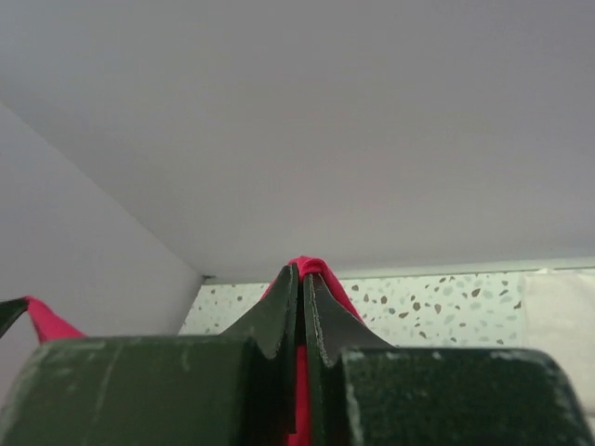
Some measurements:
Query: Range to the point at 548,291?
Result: The distance between the camera and the point at 548,291 comes out to 58.1 cm.
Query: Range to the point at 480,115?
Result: The distance between the camera and the point at 480,115 comes out to 48.0 cm.
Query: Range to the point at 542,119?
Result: The distance between the camera and the point at 542,119 comes out to 46.2 cm.
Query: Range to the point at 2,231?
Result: The distance between the camera and the point at 2,231 comes out to 72.4 cm.
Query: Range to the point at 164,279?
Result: The distance between the camera and the point at 164,279 comes out to 103.6 cm.
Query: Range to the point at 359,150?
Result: The distance between the camera and the point at 359,150 comes out to 58.2 cm.
